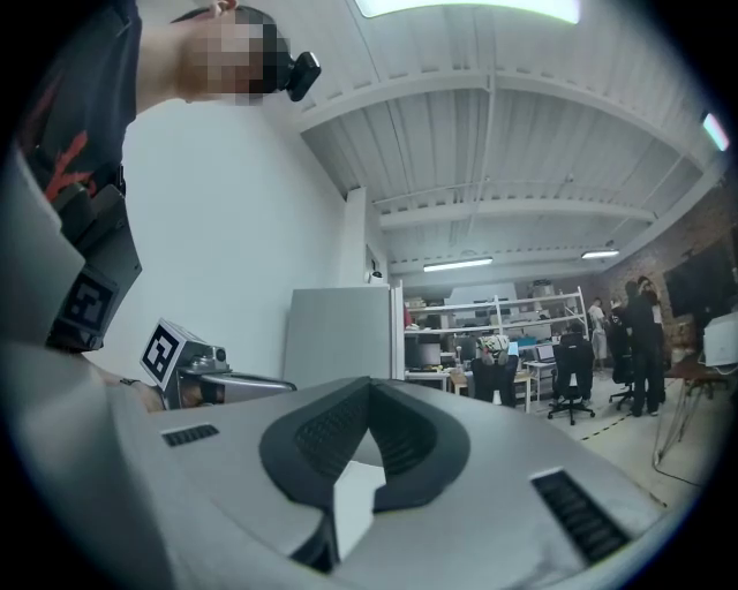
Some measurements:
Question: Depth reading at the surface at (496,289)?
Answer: 3.71 meters.

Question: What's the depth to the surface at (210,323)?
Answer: 0.53 meters.

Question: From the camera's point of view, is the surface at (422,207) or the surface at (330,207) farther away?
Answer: The surface at (422,207).

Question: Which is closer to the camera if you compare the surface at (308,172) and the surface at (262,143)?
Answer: The surface at (262,143).

